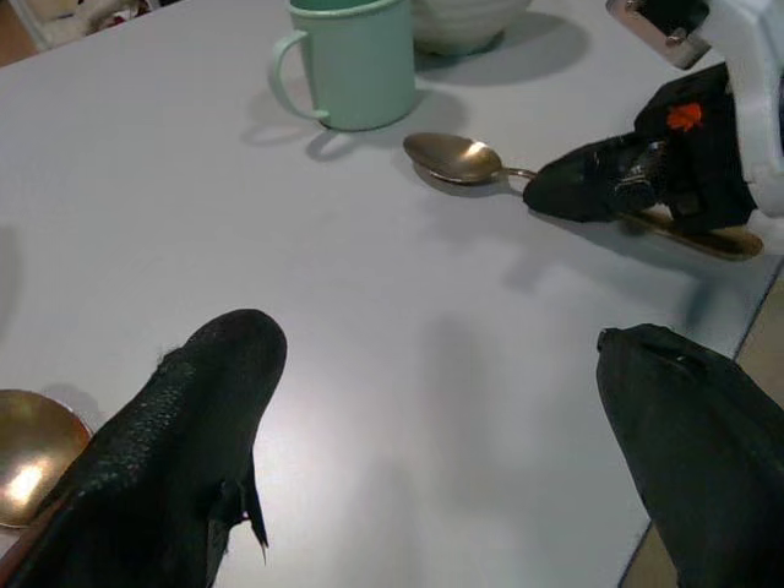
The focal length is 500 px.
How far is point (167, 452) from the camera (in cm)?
6.0
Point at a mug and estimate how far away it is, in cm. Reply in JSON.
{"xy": [355, 42], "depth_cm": 31.4}
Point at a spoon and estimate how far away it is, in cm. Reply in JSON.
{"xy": [458, 159], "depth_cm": 31.0}
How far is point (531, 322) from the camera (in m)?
0.23
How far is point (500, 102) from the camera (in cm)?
35.9
